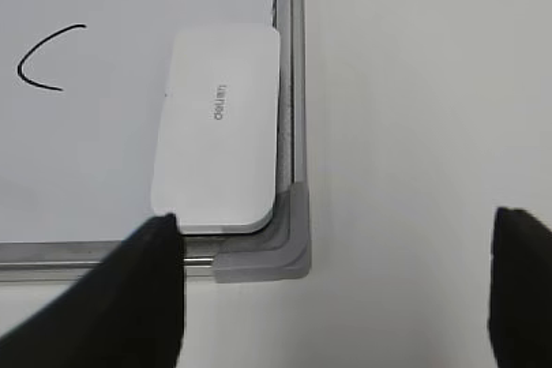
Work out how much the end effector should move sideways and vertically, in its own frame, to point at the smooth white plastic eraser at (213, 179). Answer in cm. left 5.8 centimetres / down 9.3 centimetres
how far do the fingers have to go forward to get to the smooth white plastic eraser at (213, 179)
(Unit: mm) 193 millimetres
